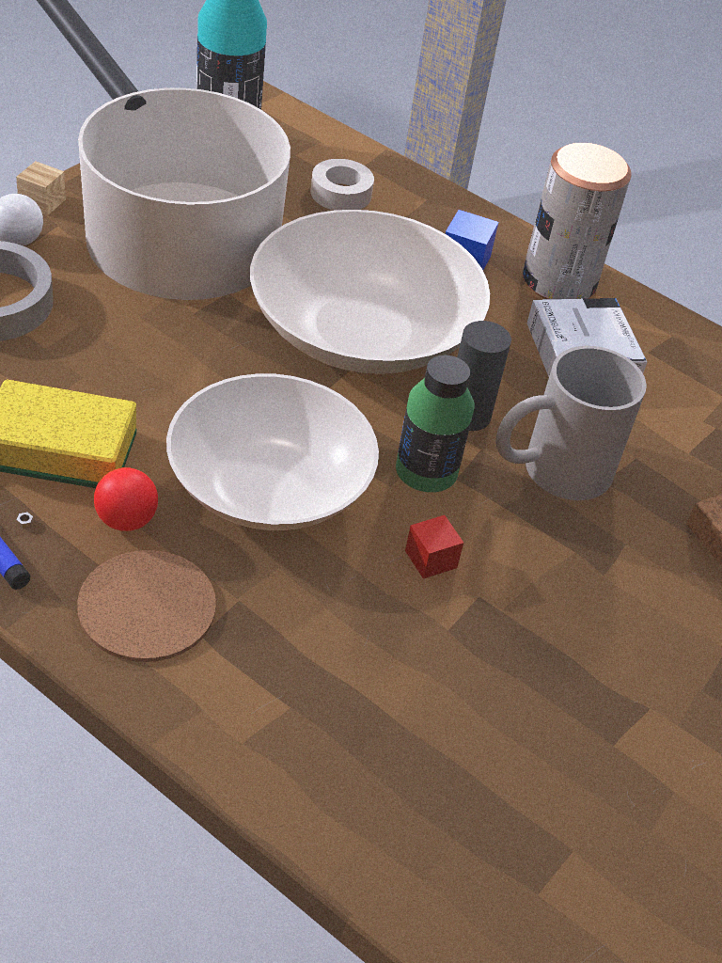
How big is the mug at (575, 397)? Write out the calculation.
Physical size ≈ 11.0 cm
Endpoints: (543, 488), (595, 346)
Size in the image = √((595 - 543)² + (488 - 346)²) = 151 px
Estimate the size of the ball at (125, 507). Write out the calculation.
Physical size ≈ 4.2 cm
Endpoints: (125, 467), (125, 530)
Size in the image = 530 - 467 = 63 px
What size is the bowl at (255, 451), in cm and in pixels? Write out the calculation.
Physical size ≈ 14.6 cm
Endpoints: (167, 451), (378, 451)
Size in the image = 378 - 167 = 211 px
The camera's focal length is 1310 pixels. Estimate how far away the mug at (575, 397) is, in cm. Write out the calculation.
Depth = focal length · physical size / size in the image = 1310 · 11.0 / 151 = 95.4 cm
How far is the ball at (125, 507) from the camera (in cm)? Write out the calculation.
Depth = focal length · physical size / size in the image = 1310 · 4.2 / 63 = 87.3 cm
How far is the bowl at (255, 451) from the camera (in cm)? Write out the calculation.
Depth = focal length · physical size / size in the image = 1310 · 14.6 / 211 = 90.6 cm
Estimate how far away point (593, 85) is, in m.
3.272
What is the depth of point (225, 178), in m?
1.169
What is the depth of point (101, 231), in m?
1.054
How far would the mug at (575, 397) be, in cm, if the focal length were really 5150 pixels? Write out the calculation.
Depth = focal length · physical size / size in the image = 5150 · 11.0 / 151 = 375.2 cm
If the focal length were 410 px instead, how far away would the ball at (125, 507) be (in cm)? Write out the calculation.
Depth = focal length · physical size / size in the image = 410 · 4.2 / 63 = 27.3 cm
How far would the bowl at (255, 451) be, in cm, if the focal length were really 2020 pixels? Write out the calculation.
Depth = focal length · physical size / size in the image = 2020 · 14.6 / 211 = 139.8 cm
